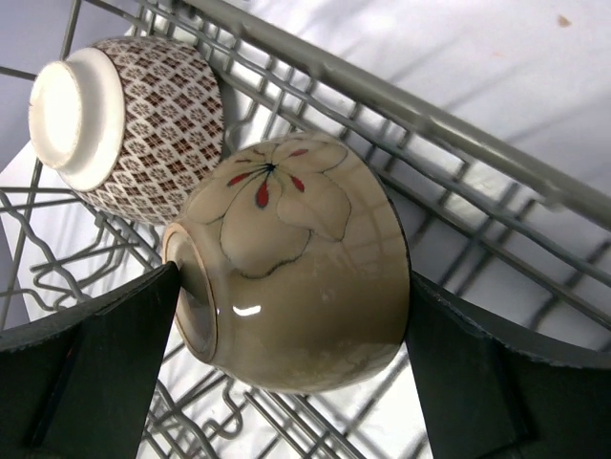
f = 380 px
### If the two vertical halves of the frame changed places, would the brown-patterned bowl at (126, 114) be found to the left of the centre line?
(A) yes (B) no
B

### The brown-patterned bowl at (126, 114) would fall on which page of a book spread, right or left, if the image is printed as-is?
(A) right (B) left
B

